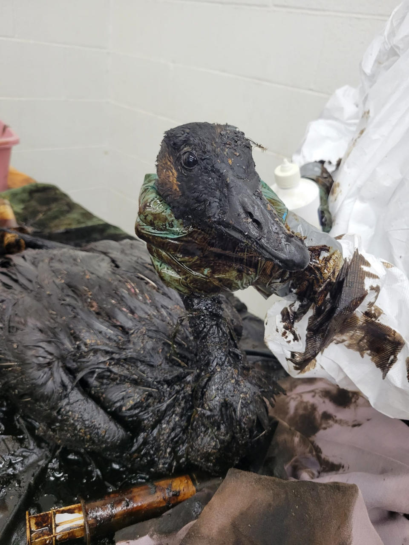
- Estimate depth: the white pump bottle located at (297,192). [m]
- 0.993 metres
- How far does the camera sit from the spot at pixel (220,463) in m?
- 0.870 metres
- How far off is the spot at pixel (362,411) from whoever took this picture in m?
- 0.926 metres
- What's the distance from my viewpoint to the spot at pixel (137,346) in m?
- 0.902 metres
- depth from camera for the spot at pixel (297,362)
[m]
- 0.864 metres
